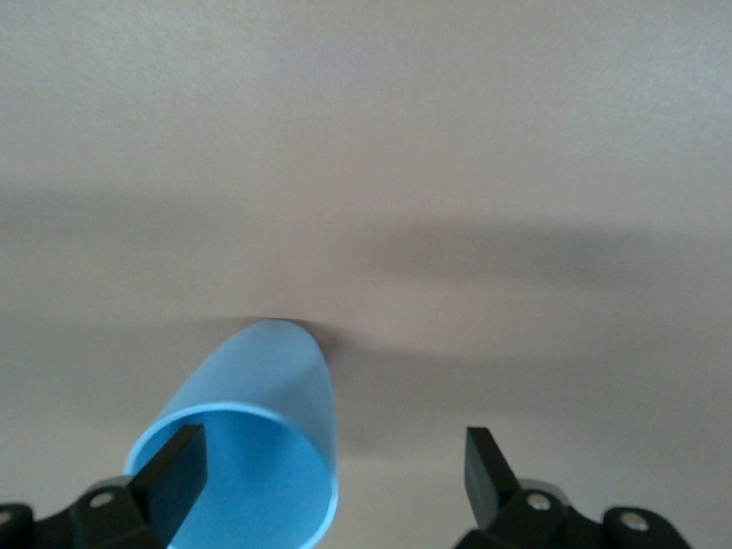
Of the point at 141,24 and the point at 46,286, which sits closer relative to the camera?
the point at 141,24

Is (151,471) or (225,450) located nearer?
(151,471)

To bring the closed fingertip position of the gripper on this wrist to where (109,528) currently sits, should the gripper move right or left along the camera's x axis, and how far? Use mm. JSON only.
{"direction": "left", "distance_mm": 45}

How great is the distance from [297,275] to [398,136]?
0.092 m

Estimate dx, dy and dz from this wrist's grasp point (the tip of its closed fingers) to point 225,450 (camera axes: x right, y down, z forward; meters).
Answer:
(-0.061, 0.028, 0.057)

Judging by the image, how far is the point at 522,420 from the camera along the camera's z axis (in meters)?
0.275

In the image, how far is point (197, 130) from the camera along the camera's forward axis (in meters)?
0.225

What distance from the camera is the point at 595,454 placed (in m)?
0.283

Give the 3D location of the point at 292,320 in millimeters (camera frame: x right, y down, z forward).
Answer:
(-44, 26, 257)

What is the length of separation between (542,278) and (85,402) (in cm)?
28.8

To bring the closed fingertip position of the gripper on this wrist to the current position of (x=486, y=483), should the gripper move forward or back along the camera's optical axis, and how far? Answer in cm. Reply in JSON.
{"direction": "back", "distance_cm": 4.4}

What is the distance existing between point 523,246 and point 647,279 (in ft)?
0.245

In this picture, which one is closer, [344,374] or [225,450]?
[225,450]

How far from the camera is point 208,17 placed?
209 millimetres

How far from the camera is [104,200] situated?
23.6 cm

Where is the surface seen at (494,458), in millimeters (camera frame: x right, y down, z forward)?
(36, 52, 125)

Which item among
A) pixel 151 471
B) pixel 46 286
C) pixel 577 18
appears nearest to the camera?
pixel 151 471

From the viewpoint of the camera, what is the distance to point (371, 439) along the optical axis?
0.281m

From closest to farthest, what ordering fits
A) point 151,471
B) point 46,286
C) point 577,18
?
point 151,471 < point 577,18 < point 46,286

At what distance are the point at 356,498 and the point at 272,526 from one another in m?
0.121

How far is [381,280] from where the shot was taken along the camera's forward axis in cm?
24.8

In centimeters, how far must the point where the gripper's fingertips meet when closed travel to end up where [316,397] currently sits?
2.6

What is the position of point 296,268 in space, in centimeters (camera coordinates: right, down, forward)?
(-4.0, -0.4, 24.7)

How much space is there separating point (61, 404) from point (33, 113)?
0.569 feet

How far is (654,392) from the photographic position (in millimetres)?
268

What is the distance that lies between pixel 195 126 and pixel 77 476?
0.808 ft

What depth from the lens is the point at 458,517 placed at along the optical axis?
30.1cm
